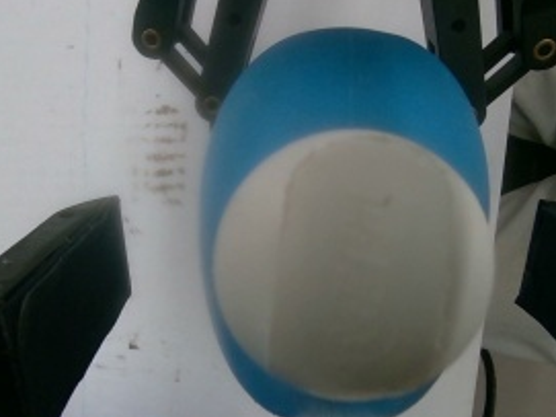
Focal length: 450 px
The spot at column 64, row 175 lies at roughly 33.3 cm from the camera.
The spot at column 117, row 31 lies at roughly 31.6 cm from the camera.
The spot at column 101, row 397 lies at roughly 35.1 cm from the camera.
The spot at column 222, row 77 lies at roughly 12.2 cm from the camera.
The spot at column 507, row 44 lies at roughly 11.1 cm from the camera.
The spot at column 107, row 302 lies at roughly 8.9 cm from the camera.
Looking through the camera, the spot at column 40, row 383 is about 6.8 cm away.
